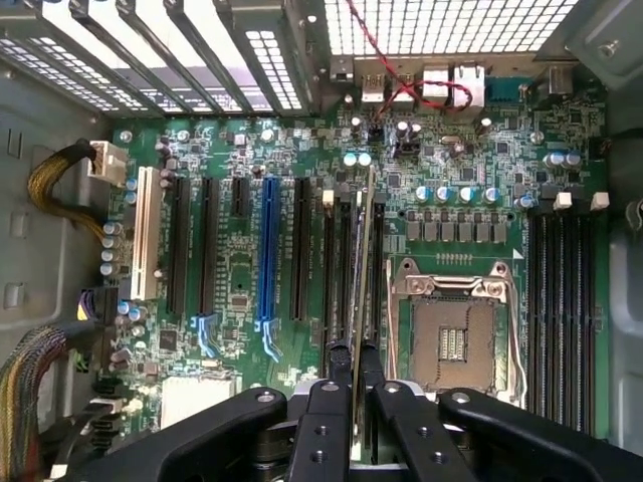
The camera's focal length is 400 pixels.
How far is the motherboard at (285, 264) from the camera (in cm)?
25.2
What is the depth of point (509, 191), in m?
0.244
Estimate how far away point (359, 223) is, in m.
0.250
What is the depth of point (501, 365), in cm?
23.6
